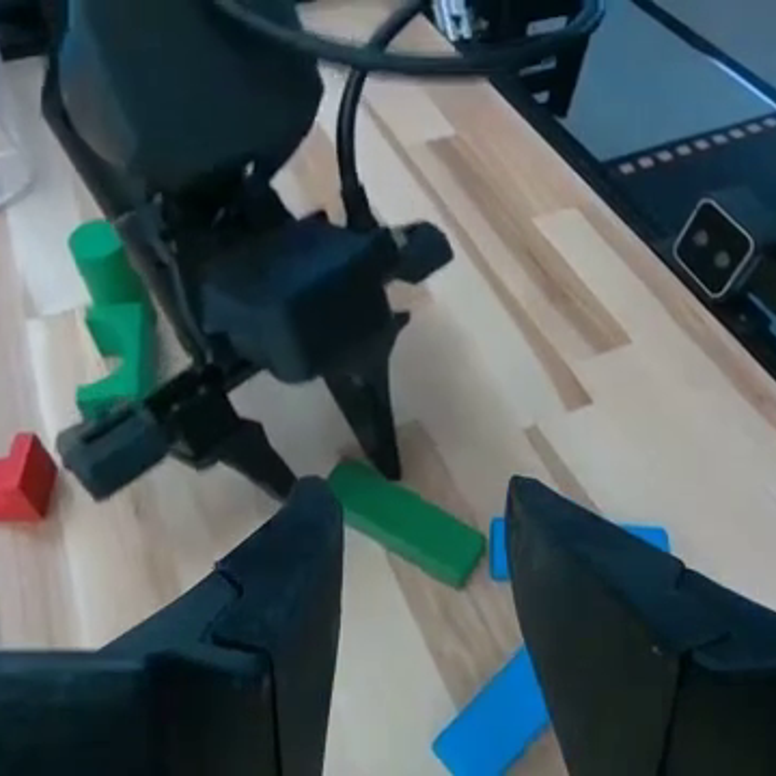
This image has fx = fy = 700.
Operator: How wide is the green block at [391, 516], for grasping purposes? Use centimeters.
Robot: 2.7 centimeters
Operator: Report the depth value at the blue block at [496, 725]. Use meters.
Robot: 0.256 meters
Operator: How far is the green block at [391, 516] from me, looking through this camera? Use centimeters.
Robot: 30.6 centimeters
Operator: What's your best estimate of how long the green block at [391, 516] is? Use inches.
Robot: 2.9 inches
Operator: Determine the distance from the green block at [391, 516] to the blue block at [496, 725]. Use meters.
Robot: 0.093 meters
